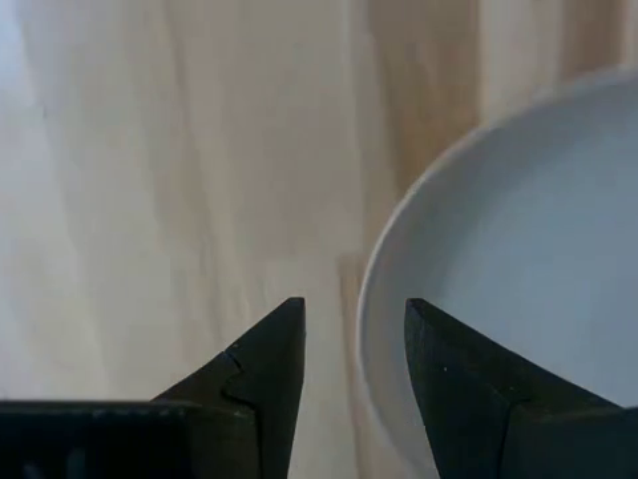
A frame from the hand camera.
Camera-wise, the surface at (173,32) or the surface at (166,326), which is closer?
the surface at (173,32)
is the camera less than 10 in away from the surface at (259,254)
yes
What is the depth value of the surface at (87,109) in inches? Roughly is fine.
approximately 7 in
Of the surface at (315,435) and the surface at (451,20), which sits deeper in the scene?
the surface at (315,435)
